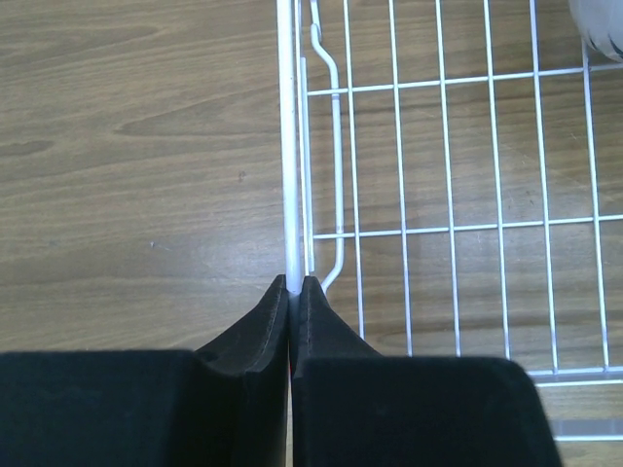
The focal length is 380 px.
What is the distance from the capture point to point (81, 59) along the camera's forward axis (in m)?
0.284

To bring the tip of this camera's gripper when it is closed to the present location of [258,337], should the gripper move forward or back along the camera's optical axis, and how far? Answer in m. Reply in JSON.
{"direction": "back", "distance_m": 0.061}

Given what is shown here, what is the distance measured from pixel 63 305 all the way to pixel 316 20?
27.7 cm

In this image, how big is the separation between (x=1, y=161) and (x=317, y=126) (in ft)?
0.795

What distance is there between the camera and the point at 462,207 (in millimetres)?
259

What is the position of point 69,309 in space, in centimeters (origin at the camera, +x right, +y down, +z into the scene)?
(-18.1, 5.3, 28.0)

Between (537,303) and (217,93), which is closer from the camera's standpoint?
(537,303)

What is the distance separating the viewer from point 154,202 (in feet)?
0.907

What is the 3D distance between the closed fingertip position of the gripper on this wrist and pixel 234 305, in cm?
13.4

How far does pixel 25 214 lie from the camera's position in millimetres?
285

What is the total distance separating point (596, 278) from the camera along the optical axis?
25.0 centimetres

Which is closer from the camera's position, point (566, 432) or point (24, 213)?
point (566, 432)

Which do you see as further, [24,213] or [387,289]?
[24,213]

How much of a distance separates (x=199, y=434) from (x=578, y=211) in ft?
0.942

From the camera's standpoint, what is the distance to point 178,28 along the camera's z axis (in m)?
0.279

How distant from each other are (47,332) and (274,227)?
18.8 cm

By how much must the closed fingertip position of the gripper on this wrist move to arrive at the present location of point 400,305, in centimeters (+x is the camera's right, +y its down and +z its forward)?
(6.5, 2.7, 11.1)

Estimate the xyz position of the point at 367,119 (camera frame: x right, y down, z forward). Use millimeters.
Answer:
(37, -83, 266)

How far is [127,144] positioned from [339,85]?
0.161m

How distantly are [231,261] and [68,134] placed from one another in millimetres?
158

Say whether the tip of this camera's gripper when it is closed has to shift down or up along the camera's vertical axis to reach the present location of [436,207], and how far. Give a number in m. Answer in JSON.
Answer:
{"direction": "up", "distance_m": 0.040}

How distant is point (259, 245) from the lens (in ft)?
0.884

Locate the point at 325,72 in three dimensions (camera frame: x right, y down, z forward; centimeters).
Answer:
(0.8, -11.7, 26.9)

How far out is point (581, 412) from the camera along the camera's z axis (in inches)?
9.79

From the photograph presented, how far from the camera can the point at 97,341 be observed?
0.909 feet
